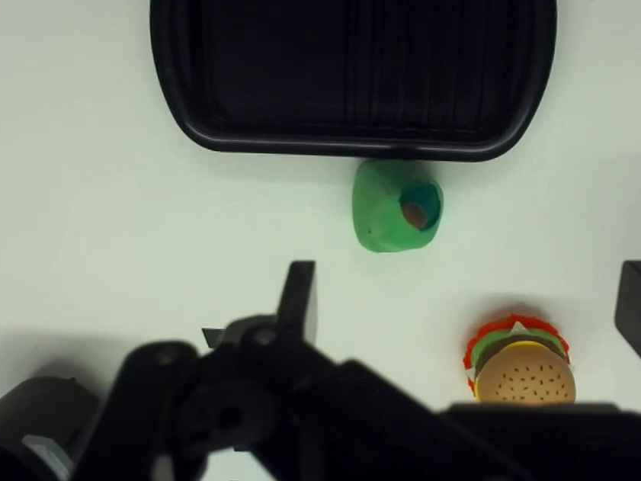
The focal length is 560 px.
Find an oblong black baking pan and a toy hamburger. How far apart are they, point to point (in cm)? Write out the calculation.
Oblong black baking pan: pixel (349, 43), depth ≈ 38.2 cm
Toy hamburger: pixel (515, 361), depth ≈ 37.8 cm
Gap in the image plane ≈ 24.4 cm
Depth gap = 38.2 - 37.8 = 0.4 cm
Distance = √(gap in the image plane² + depth gap²) = √(24.4² + 0.4²) = 24.4 cm
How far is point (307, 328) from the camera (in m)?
0.129
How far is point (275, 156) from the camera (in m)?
0.409
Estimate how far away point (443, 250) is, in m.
0.416
